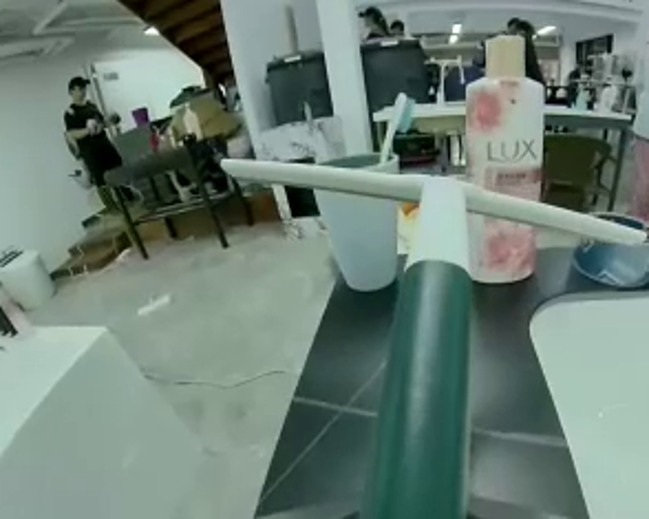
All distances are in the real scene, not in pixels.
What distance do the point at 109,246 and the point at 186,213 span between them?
1.005 meters

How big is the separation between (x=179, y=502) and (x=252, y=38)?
3352 millimetres

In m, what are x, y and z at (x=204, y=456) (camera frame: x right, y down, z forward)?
(-0.474, 0.691, 1.106)

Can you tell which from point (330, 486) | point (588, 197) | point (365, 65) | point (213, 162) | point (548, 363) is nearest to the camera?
point (330, 486)

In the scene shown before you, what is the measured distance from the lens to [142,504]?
2.759 ft

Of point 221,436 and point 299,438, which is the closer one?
point 299,438

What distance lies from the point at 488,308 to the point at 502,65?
0.201 m

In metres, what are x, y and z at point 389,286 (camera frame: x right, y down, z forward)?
(0.065, 0.026, 0.332)

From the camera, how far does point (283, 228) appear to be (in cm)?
289.2

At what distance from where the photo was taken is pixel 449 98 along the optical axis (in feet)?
8.021

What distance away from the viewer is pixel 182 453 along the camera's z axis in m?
1.063

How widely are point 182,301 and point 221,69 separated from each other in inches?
139.27

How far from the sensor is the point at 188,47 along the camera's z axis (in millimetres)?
3993

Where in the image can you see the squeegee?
(416, 416)

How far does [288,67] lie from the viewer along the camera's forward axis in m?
2.712

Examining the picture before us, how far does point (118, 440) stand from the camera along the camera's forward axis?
0.847 metres

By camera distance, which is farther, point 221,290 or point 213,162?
point 213,162

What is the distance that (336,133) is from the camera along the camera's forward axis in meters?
2.487
